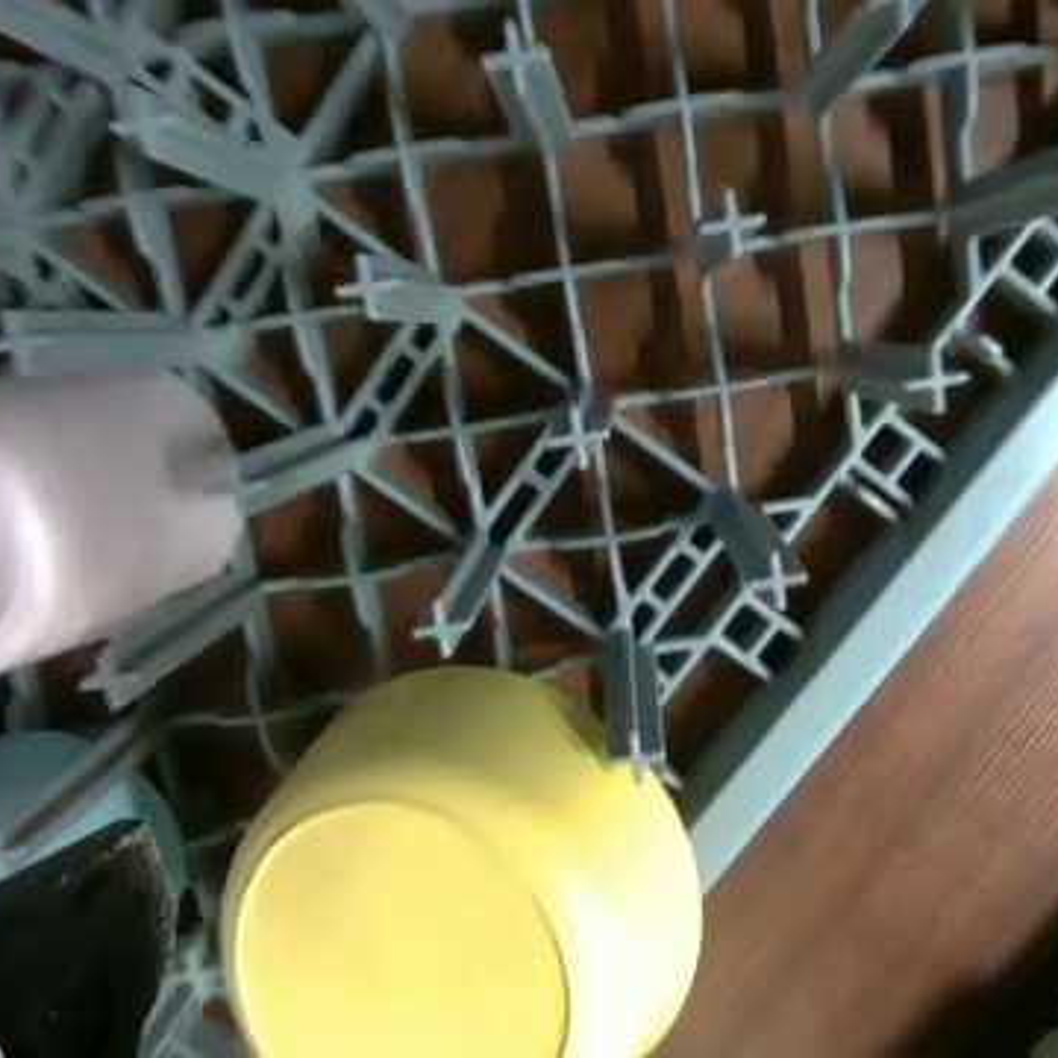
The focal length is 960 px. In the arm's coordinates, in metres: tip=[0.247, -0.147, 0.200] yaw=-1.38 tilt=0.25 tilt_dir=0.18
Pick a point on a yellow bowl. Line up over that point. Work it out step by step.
Yellow bowl: pixel (465, 900)
Where the gripper would land: (620, 526)
Offset right in the picture ≈ -0.033 m
Offset up in the picture ≈ -0.064 m
Picture right, in the arm's axes = (cos(yaw), sin(yaw)) = (cos(-1.38), sin(-1.38)) = (0.190, -0.982)
Picture up, in the arm's axes = (-sin(yaw), cos(yaw)) = (0.982, 0.190)
Move = offset right * picture right + offset up * picture up = -0.033 * (0.190, -0.982) + (-0.064) * (0.982, 0.190) = (-0.069, 0.020) m
New position = tip + move = (0.247, -0.147) + (-0.069, 0.020) = (0.178, -0.127) m
Distance to move = sqrt((-0.069)^2 + 0.020^2) = 0.072 m
Lined up already (within 0.02 m)? 0.072 >= 0.02, so no
